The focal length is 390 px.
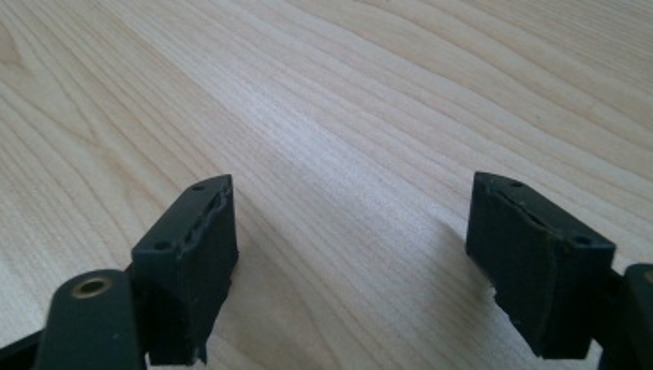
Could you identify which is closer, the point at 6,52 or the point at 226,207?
the point at 226,207

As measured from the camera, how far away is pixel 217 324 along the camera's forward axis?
0.097 metres

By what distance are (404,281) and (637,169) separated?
8.3cm

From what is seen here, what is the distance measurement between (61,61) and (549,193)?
0.172 m

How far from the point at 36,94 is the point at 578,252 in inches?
6.39

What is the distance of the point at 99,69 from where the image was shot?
0.452 feet

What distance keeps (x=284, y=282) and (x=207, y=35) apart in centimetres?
10.0

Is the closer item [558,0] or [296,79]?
[296,79]

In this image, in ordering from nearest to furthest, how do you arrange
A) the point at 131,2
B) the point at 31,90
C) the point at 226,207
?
the point at 226,207 → the point at 31,90 → the point at 131,2

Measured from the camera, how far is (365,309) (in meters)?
0.100

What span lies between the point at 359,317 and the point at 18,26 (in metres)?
0.168

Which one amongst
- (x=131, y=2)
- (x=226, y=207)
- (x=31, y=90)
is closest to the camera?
(x=226, y=207)

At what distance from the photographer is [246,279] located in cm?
10.3

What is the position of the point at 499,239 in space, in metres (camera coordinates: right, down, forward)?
(0.035, 0.011, 0.080)

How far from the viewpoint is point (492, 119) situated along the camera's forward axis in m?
0.129

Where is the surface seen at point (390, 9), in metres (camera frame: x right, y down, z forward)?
(0.026, -0.071, 0.155)

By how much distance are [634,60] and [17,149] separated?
215mm

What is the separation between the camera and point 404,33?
0.148m

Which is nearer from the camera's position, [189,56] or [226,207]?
[226,207]

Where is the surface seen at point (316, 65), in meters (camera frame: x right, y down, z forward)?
(-0.004, -0.043, 0.140)

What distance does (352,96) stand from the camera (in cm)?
13.3

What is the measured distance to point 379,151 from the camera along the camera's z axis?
12.2 centimetres

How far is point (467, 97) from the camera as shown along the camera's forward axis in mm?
133
